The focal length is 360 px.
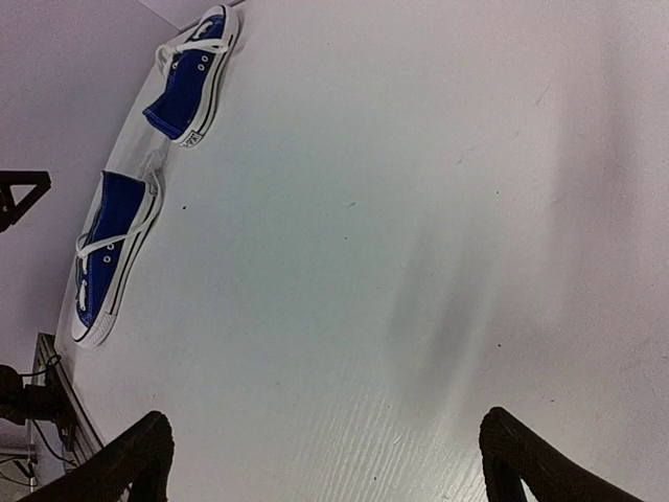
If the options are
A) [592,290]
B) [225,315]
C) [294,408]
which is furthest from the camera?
[225,315]

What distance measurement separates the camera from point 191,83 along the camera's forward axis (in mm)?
377

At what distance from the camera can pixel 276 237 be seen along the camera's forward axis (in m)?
0.283

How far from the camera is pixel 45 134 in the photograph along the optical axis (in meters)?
0.526

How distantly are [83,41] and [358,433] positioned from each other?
0.823 metres

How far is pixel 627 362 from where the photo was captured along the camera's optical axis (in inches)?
5.08

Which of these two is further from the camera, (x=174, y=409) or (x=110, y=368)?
(x=110, y=368)

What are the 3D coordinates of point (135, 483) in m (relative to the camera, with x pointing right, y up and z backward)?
(-0.053, -0.064, -0.075)

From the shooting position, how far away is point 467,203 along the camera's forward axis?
7.93 inches

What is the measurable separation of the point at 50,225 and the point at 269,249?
58.2 cm

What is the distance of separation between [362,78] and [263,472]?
1.053 ft

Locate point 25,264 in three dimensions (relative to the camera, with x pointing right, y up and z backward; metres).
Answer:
(-0.598, -0.024, -0.541)

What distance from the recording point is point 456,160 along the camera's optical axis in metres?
0.213

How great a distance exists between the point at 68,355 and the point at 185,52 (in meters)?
0.546

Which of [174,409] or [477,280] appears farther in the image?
[174,409]

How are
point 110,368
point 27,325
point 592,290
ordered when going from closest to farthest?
point 592,290 → point 110,368 → point 27,325

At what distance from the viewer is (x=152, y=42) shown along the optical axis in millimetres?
654

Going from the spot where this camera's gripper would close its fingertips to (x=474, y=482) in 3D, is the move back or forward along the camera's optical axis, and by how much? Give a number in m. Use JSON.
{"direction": "forward", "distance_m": 0.062}

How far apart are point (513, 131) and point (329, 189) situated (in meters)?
0.137

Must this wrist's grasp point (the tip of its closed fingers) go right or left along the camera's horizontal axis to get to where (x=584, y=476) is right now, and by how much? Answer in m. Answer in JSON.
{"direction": "right", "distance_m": 0.053}

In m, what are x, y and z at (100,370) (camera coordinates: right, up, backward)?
(-0.320, -0.168, -0.422)

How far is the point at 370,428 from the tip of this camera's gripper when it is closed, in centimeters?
12.1

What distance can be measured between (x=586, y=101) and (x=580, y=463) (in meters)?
0.205

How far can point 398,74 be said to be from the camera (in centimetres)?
25.7

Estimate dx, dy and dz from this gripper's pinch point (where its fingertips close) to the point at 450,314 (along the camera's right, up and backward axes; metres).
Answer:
(0.066, 0.016, -0.098)

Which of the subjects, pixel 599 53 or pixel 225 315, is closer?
pixel 599 53

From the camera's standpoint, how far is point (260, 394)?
0.252m
